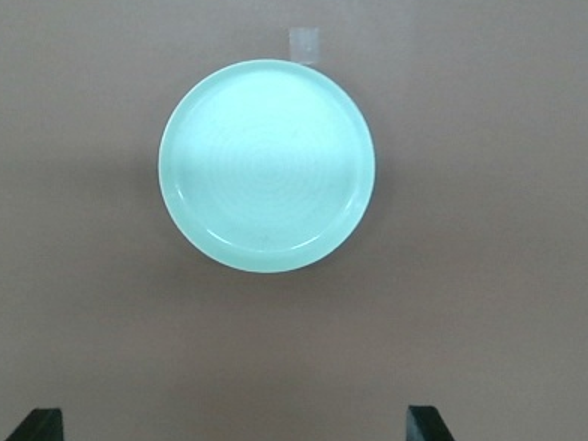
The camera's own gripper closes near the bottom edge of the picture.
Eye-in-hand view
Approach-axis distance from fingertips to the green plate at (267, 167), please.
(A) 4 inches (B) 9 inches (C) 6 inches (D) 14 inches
D
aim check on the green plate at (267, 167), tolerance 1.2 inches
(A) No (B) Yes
A
